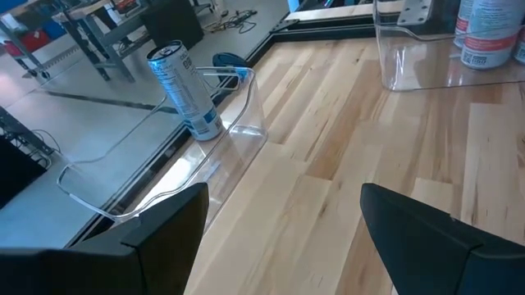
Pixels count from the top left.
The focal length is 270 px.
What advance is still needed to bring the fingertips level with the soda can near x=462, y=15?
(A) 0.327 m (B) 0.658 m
A
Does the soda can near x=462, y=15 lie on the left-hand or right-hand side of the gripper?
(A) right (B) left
A
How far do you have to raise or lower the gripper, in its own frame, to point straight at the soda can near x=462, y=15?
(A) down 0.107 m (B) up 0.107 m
B
